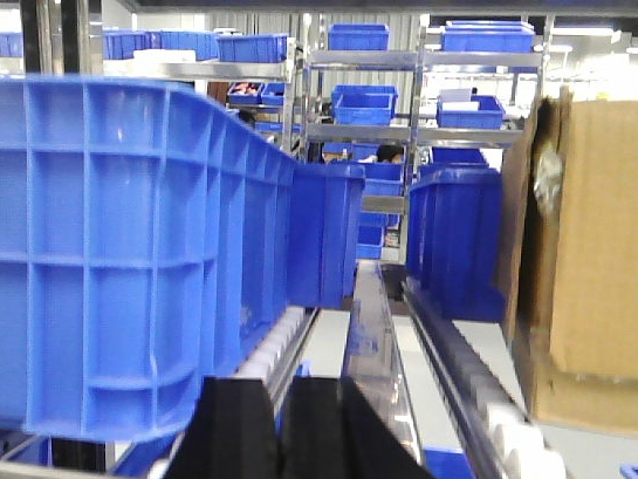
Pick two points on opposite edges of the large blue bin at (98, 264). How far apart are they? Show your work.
Physical span ≈ 17.2 cm
Edge pixels: (98, 79), (98, 440)
Apparent span = 440 − 79 = 361 px
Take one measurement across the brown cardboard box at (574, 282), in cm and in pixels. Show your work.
Physical span ≈ 19.5 cm
Edge pixels: (574, 103), (574, 424)
Apparent span = 424 − 103 = 321 px
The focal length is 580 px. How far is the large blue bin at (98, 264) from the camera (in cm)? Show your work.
Distance from the camera = focal length × physical span ÷ apparent span = 580 × 17.2 ÷ 361 = 27.6 cm
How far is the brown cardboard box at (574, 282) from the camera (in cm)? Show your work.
Distance from the camera = focal length × physical span ÷ apparent span = 580 × 19.5 ÷ 321 = 35.2 cm
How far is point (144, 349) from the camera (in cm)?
28.7
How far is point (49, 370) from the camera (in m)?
0.288
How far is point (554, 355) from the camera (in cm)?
35.1
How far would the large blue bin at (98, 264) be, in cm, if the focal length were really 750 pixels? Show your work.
Distance from the camera = focal length × physical span ÷ apparent span = 750 × 17.2 ÷ 361 = 35.7 cm
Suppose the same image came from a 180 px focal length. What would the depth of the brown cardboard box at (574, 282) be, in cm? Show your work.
Distance from the camera = focal length × physical span ÷ apparent span = 180 × 19.5 ÷ 321 = 10.9 cm
